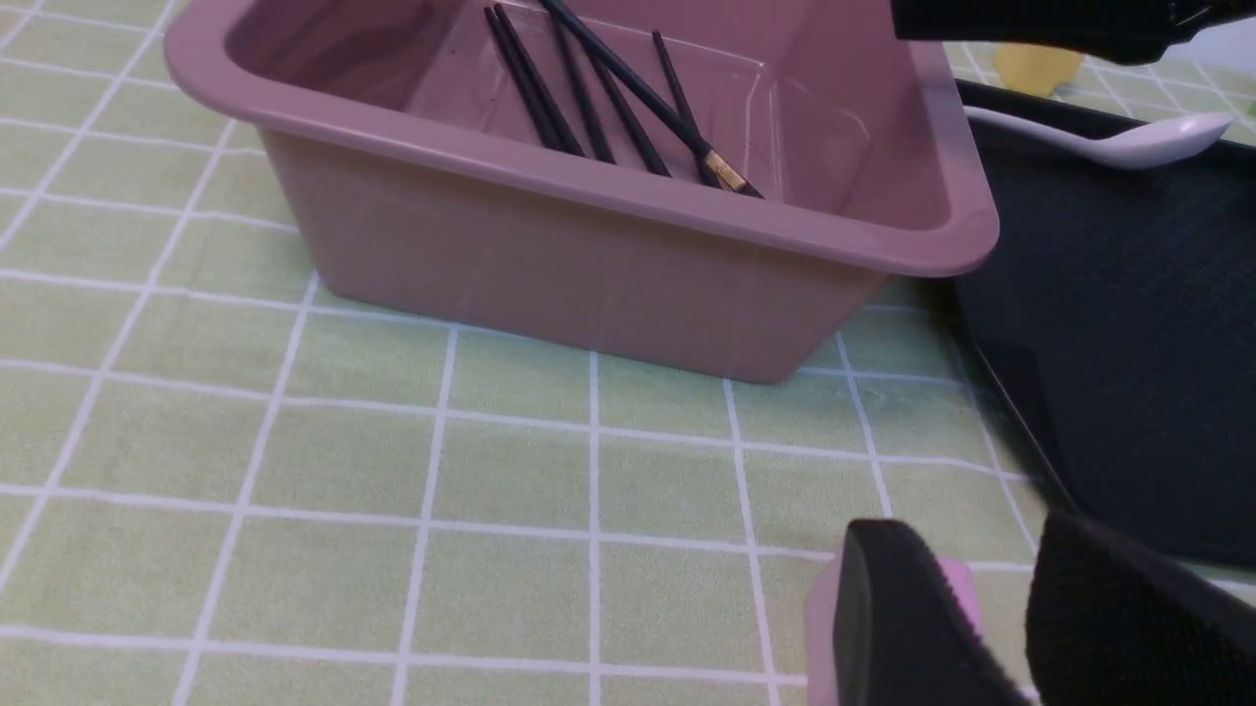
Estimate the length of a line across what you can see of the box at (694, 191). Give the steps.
Real span ≈ 19.8 cm
Opposite edges: (283, 191), (990, 191)
Apparent span = 990 - 283 = 707 px
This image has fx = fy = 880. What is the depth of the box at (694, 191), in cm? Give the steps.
Depth = focal length · real span / apparent span = 880 · 19.8 / 707 = 24.6 cm
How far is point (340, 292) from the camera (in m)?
0.289
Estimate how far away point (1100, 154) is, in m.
0.458
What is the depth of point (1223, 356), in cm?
38.4
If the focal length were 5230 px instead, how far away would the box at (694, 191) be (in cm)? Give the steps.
Depth = focal length · real span / apparent span = 5230 · 19.8 / 707 = 146.5 cm
